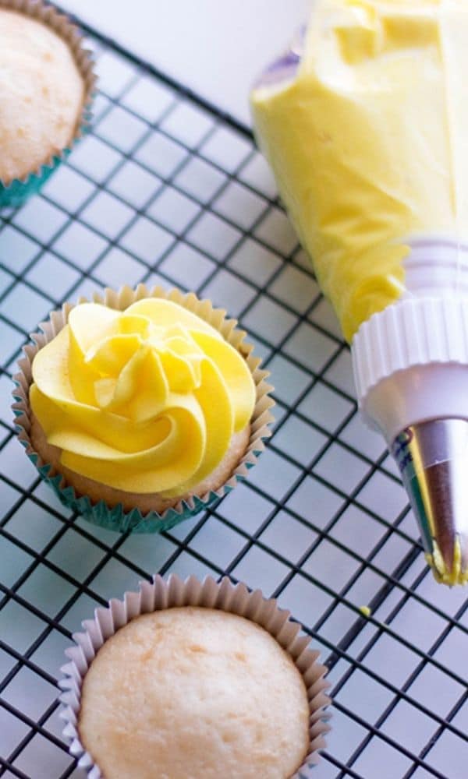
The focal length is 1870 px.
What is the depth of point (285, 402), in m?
0.556
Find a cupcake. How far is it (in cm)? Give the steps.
Location: (142, 407)
Edges: (15, 404), (268, 407)
Span in the image = √((268 − 15)² + (407 − 404)²) = 253 px
True span ≈ 6.8 cm
Depth = focal length × true span ÷ span in the image = 1870 × 6.8 ÷ 253 = 50.3 cm
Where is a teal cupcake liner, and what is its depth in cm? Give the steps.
Location: (117, 511)
Edges: (47, 483), (248, 345)
Span in the image = √((248 − 47)² + (483 − 345)²) = 244 px
True span ≈ 6.8 cm
Depth = focal length × true span ÷ span in the image = 1870 × 6.8 ÷ 244 = 52.1 cm
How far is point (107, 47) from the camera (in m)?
0.586
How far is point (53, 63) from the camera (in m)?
0.556
